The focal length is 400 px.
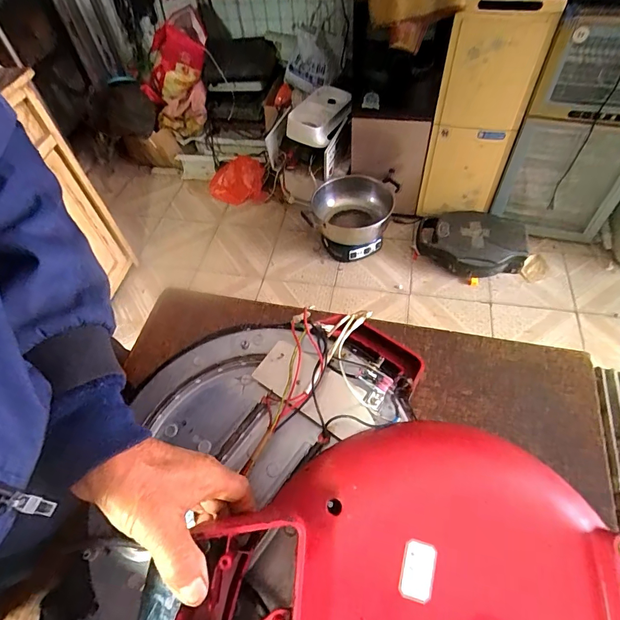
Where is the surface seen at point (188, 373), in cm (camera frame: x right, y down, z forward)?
(-13.7, 7.1, 45.0)

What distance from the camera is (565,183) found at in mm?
1577

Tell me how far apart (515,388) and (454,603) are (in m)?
0.270

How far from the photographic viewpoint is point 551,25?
3.921ft

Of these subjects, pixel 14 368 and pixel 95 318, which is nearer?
pixel 14 368

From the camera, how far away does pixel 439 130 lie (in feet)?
4.908

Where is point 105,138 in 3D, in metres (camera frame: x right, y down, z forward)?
(-1.163, -0.976, 2.278)

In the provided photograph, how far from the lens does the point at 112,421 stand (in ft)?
0.935

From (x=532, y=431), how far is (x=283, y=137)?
1688 millimetres

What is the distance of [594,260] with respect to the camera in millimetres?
1619

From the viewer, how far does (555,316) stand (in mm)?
1520

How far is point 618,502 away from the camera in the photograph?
0.423m

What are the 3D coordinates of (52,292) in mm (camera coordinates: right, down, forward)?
(-187, -13, 292)

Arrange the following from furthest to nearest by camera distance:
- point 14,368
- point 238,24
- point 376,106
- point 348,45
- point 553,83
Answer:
point 238,24 → point 348,45 → point 376,106 → point 553,83 → point 14,368

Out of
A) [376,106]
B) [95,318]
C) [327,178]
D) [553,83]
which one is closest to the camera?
[95,318]

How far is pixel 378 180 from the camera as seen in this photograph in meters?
1.685

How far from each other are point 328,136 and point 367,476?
166.4 cm

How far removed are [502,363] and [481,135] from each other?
1.284 meters

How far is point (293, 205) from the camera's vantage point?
77.73 inches

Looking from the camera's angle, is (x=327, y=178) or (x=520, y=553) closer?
(x=520, y=553)

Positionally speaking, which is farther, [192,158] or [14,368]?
[192,158]

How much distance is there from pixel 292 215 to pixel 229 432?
1.525 meters

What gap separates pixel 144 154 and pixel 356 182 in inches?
48.19
